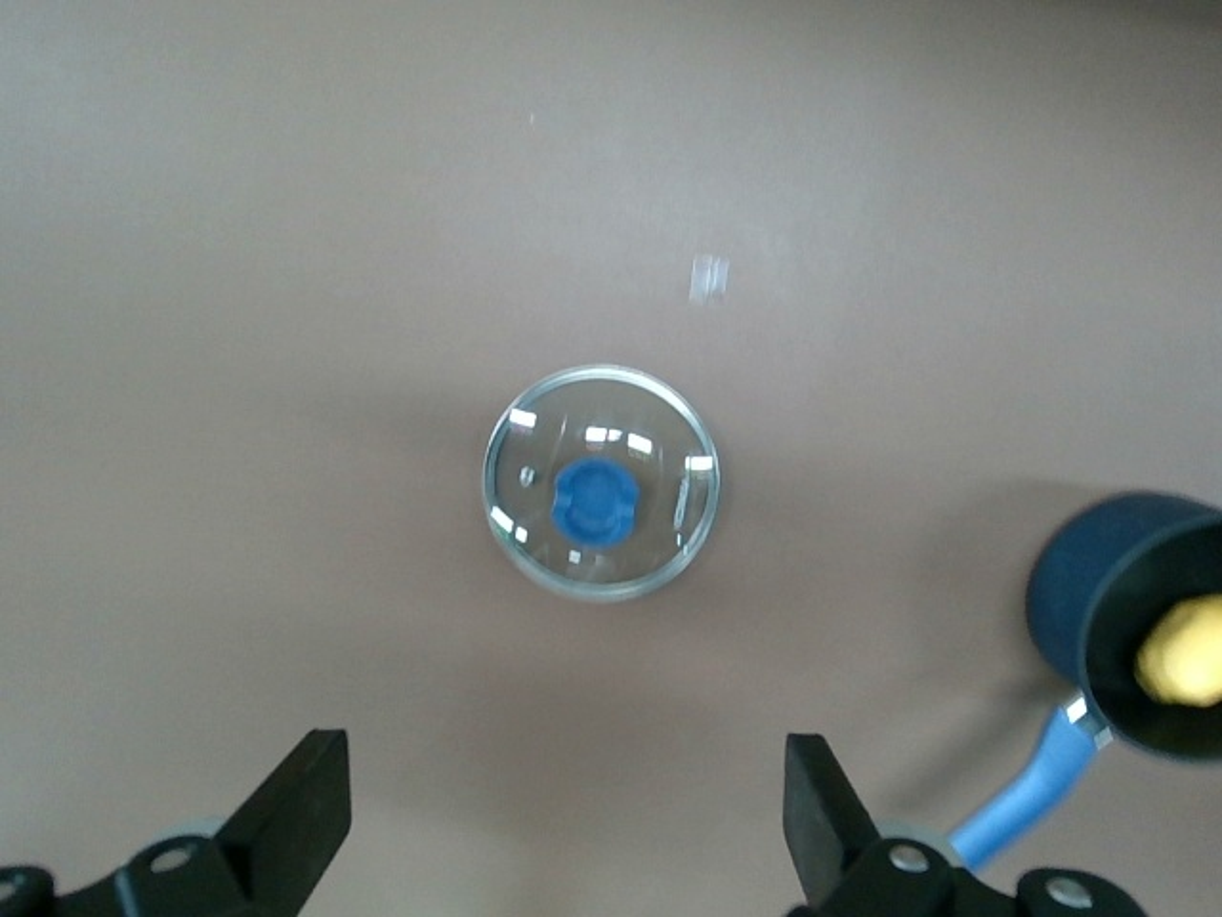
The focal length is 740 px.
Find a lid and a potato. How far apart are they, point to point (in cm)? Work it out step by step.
Lid: at (602, 484), depth ≈ 48.6 cm
Potato: at (1184, 652), depth ≈ 49.6 cm
Gap in the image plane ≈ 41.0 cm
Depth gap = 49.6 − 48.6 = 1.0 cm
Distance = √(gap in the image plane² + depth gap²) = √(41.0² + 1.0²) = 41.0 cm
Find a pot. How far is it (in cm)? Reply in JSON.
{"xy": [1087, 598], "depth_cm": 46.3}
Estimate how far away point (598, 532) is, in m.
0.495
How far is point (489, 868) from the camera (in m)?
0.614
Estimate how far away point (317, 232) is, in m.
0.514
